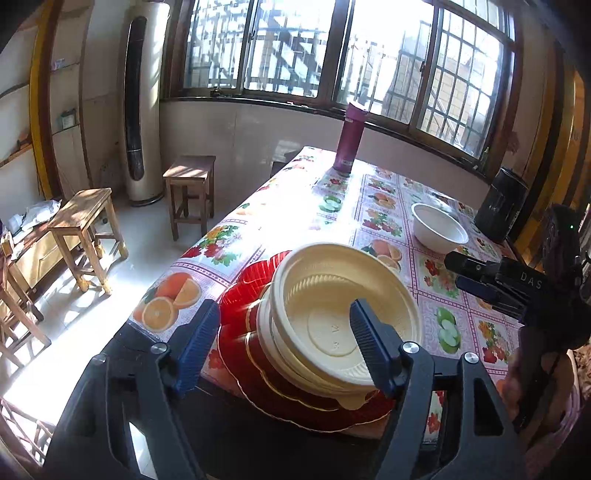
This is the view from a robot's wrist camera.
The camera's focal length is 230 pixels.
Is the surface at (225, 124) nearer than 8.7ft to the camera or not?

Yep

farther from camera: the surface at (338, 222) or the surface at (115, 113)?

The surface at (115, 113).

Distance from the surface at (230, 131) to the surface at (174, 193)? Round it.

Somewhere around 2ft.

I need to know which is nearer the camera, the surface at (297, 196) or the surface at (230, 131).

The surface at (297, 196) is the nearer one.

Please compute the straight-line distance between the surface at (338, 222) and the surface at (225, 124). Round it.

I get 5ft.

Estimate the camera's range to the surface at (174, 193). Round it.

Estimated at 5ft.

